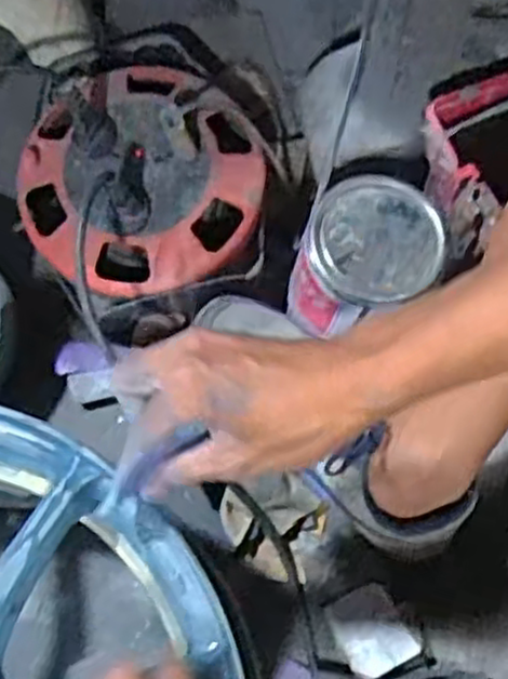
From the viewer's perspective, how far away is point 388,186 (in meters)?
0.630

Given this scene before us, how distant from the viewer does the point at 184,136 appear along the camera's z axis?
632 millimetres

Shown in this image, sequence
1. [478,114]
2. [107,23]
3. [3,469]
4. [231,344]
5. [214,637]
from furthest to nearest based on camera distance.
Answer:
[107,23]
[478,114]
[3,469]
[214,637]
[231,344]

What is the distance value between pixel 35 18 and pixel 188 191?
0.193 m

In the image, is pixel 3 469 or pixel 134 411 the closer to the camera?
pixel 134 411

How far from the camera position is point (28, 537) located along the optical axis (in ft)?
1.526

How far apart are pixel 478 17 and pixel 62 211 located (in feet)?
1.191

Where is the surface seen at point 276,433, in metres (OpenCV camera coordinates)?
(0.011, 0.045, 0.389)

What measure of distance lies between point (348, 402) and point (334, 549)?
0.298m

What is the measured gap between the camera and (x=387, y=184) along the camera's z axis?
0.629m

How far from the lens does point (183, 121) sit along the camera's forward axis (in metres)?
0.627

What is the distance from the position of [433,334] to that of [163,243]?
0.331m

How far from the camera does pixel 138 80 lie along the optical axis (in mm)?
697

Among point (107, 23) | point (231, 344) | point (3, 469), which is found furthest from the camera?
point (107, 23)

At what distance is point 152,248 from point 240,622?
12.00 inches

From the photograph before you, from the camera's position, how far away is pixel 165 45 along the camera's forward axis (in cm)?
73.0

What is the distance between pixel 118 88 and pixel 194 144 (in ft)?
0.331

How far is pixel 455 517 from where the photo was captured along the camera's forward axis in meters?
0.594

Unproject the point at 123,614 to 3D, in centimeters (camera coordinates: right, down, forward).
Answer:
(-10.6, 22.3, 64.2)

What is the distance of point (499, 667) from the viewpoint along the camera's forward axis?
2.101ft

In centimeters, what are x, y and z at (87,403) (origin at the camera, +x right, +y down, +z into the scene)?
(-14.2, 5.5, 68.7)

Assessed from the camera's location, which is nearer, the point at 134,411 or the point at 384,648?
the point at 134,411

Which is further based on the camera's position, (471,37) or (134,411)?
(471,37)
